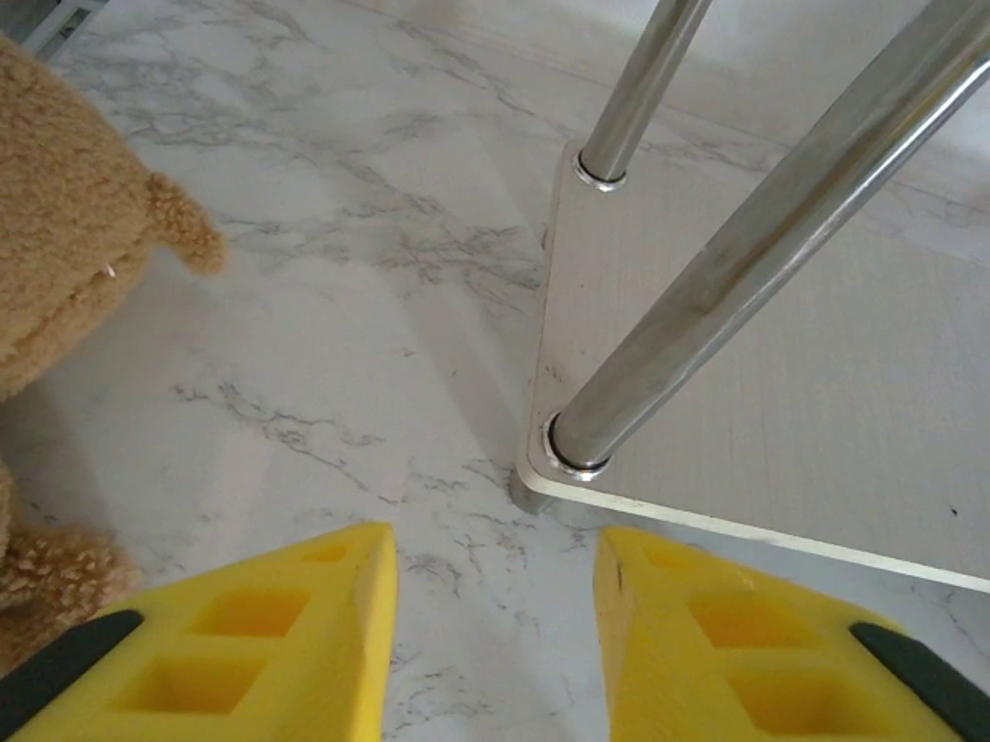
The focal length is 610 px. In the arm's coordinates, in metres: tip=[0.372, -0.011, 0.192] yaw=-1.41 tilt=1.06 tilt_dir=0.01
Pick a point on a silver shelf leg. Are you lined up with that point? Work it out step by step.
Silver shelf leg: pixel (933, 65)
Spot straight below the gripper: (386, 655)
Gap right in the image ≈ 0.051 m
Gap up in the image ≈ 0.063 m
Image right, in the arm's axes = (cos(yaw), sin(yaw)) = (cos(-1.41), sin(-1.41)) = (0.160, -0.987)
Image up, in the arm's axes = (-sin(yaw), cos(yaw)) = (0.987, 0.160)
Move = gap right × image right + gap up × image up = 0.051 × (0.160, -0.987) + 0.063 × (0.987, 0.160) = (0.070, -0.040) m
New position = tip + move = (0.372, -0.011) + (0.070, -0.040) = (0.442, -0.051) m
Distance to move = √(0.070² + (-0.040)²) = 0.081 m
Lined up (within 0.02 m)? 0.081 ≥ 0.02, so no
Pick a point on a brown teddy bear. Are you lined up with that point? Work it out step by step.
Brown teddy bear: pixel (84, 212)
Spot straight below the gripper: (386, 655)
Gap right in the image ≈ -0.134 m
Gap up in the image ≈ 0.137 m
Image right, in the arm's axes = (cos(yaw), sin(yaw)) = (cos(-1.41), sin(-1.41)) = (0.160, -0.987)
Image up, in the arm's axes = (-sin(yaw), cos(yaw)) = (0.987, 0.160)
Move = gap right × image right + gap up × image up = -0.134 × (0.160, -0.987) + 0.137 × (0.987, 0.160) = (0.114, 0.154) m
New position = tip + move = (0.372, -0.011) + (0.114, 0.154) = (0.486, 0.143) m
Distance to move = √(0.114² + 0.154²) = 0.192 m
Lined up (within 0.02 m)? 0.192 ≥ 0.02, so no
